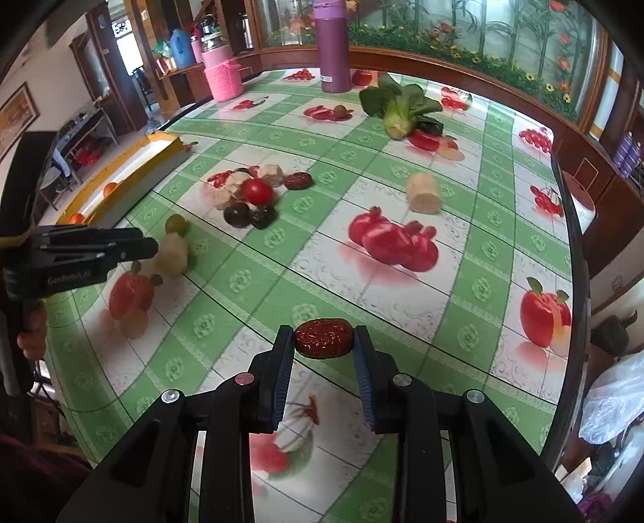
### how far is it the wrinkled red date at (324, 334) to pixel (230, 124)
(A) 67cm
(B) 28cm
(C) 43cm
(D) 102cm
C

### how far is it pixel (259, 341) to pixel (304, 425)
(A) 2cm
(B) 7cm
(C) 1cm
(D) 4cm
B

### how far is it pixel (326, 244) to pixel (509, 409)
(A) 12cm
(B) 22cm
B

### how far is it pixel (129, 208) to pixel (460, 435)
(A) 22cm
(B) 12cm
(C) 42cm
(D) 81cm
C

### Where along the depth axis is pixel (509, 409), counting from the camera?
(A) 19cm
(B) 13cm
B

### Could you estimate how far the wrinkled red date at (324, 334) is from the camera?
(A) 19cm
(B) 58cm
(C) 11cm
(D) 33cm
C

